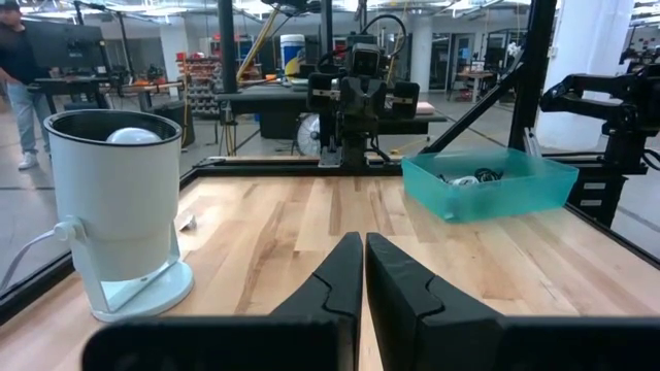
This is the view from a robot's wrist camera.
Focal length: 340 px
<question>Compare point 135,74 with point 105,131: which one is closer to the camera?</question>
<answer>Point 105,131</answer>
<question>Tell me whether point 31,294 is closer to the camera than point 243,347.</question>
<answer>Nope</answer>
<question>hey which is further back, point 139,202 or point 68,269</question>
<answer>Point 68,269</answer>
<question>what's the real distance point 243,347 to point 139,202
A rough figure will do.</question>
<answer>33 centimeters</answer>
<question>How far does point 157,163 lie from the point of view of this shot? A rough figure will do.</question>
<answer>31 centimeters</answer>
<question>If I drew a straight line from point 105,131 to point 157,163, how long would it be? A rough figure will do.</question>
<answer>6 centimeters</answer>
